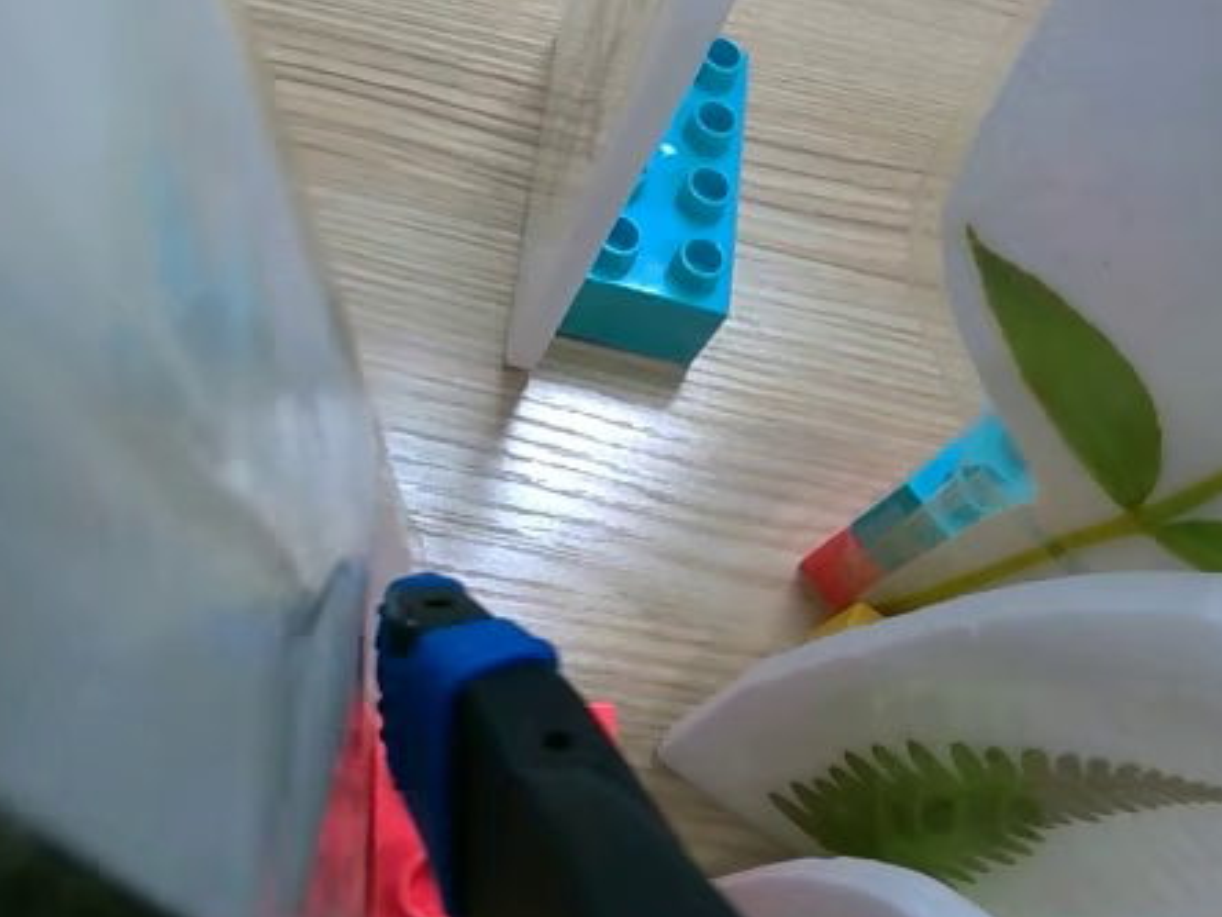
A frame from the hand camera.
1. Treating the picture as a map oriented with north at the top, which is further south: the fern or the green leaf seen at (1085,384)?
the fern
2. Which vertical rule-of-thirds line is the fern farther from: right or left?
left
